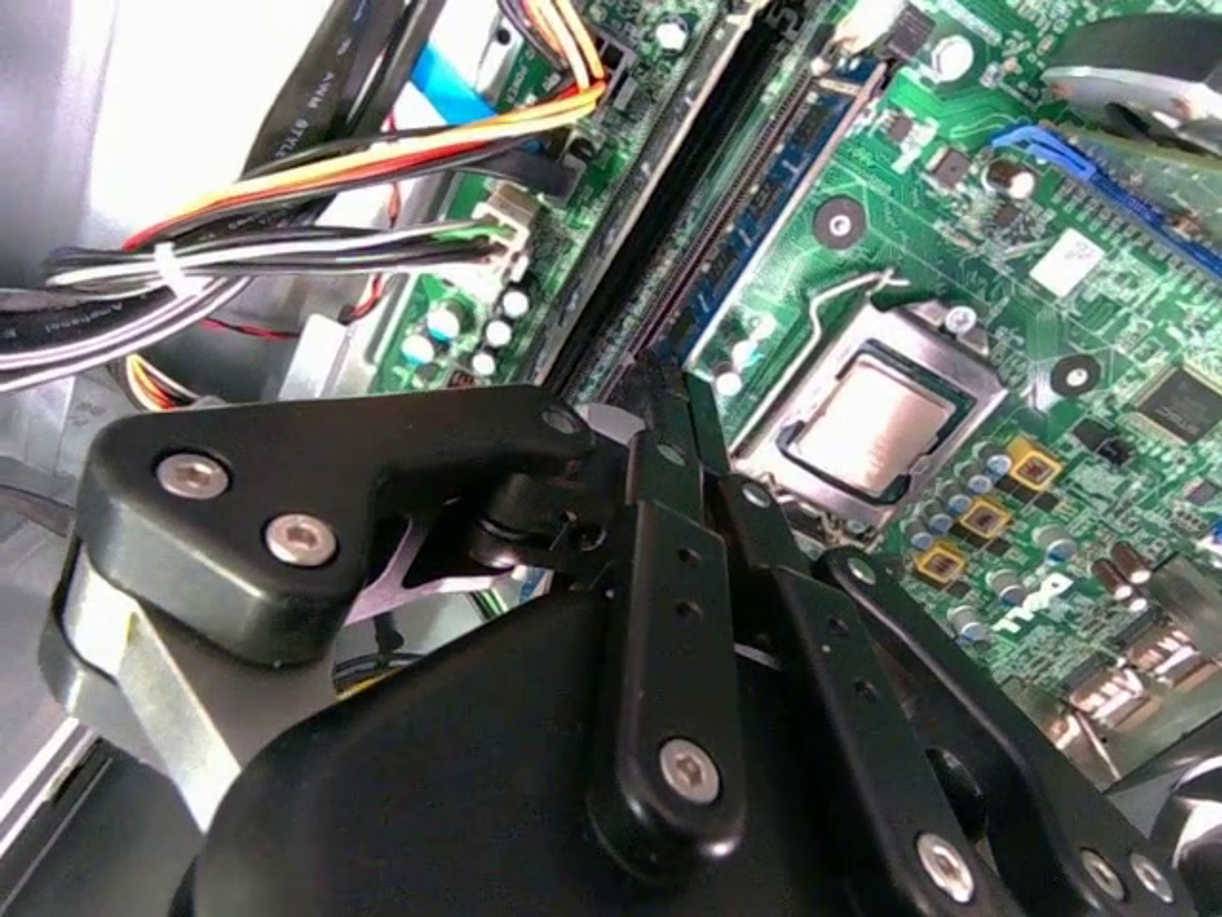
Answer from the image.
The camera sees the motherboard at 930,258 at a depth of 177mm.
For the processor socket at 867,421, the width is 57mm.
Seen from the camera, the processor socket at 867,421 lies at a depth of 194mm.
